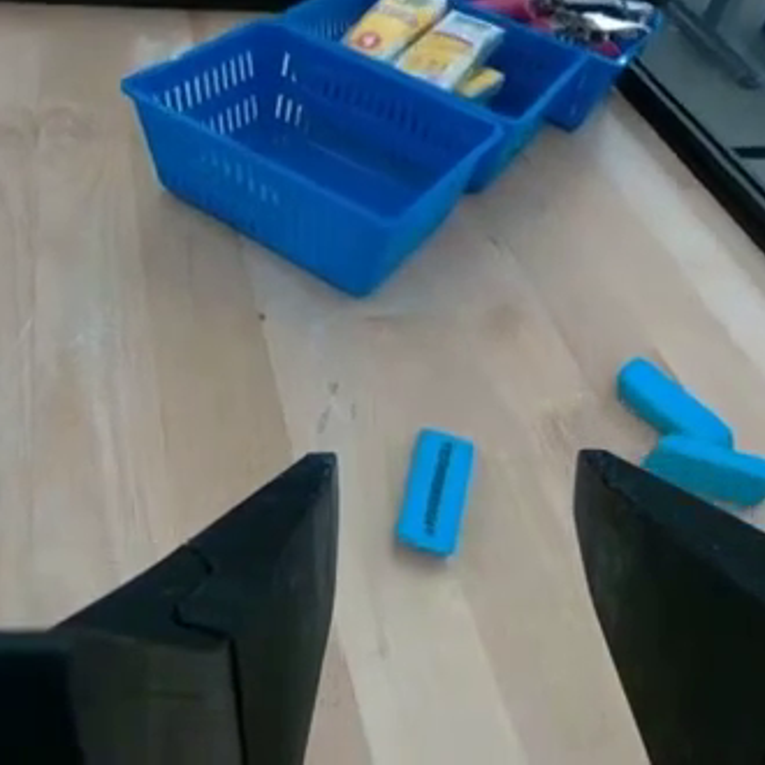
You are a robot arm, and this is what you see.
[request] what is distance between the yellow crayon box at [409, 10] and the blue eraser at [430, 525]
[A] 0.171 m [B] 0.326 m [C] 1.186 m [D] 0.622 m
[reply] B
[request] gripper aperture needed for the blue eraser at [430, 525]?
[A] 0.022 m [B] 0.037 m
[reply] A
